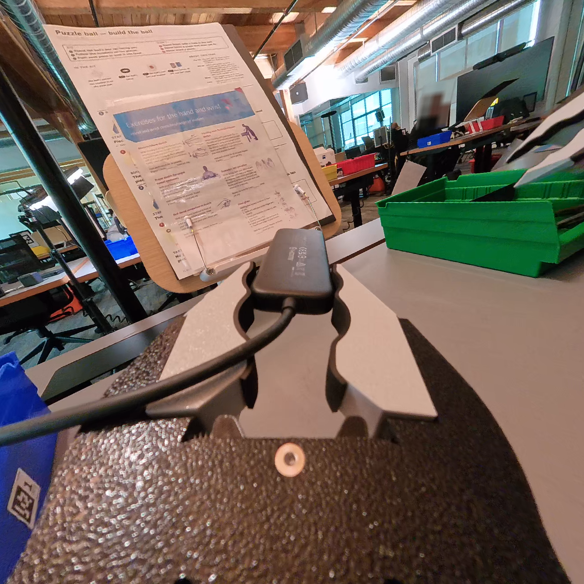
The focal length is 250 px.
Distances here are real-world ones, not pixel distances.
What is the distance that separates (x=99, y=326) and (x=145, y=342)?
142.6cm

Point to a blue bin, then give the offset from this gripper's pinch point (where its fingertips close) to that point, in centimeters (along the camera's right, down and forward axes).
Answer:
(19, 458), offset (-23.1, 15.5, 5.5)

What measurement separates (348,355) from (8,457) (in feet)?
0.960

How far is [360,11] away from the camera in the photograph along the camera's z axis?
344.2cm

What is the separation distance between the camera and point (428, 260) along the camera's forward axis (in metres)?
0.448

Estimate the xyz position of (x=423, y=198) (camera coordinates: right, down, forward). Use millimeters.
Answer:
(297, -211, 553)

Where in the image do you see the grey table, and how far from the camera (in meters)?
(474, 331), 0.269 meters

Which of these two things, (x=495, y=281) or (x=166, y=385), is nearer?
(x=166, y=385)

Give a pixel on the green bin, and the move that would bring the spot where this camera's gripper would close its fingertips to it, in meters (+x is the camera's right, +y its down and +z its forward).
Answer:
(467,227), offset (0.261, -0.081, 0.212)

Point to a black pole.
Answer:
(63,196)

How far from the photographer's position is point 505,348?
240 millimetres

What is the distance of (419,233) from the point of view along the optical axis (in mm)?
448

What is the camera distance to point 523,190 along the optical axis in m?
0.448

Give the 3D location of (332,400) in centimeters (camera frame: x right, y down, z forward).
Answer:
(1.3, 3.4, 7.8)

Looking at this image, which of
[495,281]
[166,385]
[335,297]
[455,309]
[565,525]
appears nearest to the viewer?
[166,385]

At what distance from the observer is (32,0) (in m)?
2.115

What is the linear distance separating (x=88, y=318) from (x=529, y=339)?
3.571 meters

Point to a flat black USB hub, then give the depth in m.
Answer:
(293, 256), 0.142 m

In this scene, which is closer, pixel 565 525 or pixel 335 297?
pixel 335 297

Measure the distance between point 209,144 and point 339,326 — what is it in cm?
41.7

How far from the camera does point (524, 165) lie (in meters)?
0.941

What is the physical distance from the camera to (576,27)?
13.825ft
